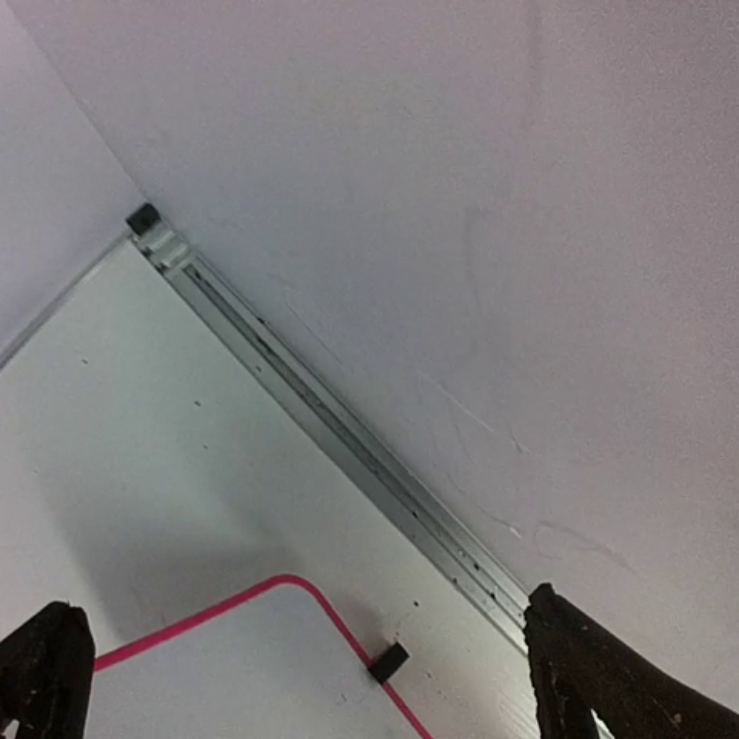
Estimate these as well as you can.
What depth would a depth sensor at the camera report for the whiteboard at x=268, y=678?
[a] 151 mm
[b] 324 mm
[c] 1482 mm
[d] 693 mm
[b]

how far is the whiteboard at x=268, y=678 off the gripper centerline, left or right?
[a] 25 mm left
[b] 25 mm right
[a]

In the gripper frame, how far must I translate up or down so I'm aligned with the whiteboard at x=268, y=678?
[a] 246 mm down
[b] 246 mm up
[a]

